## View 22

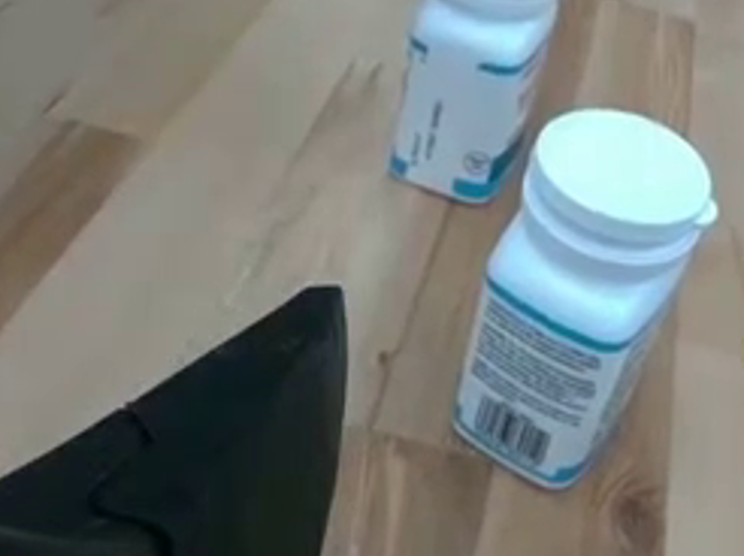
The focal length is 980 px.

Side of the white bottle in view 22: right.
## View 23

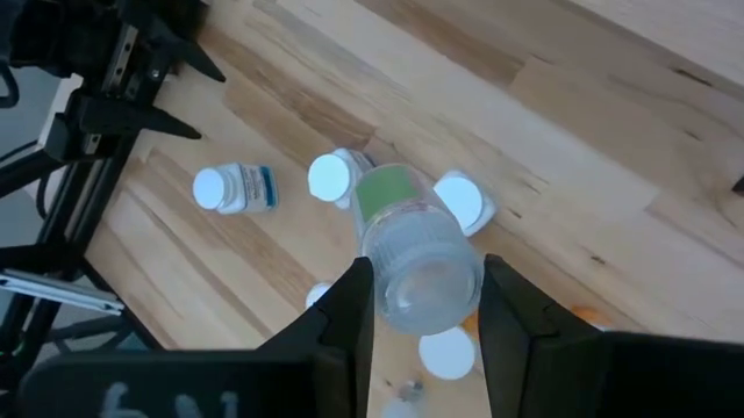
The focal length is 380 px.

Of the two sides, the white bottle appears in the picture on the left.
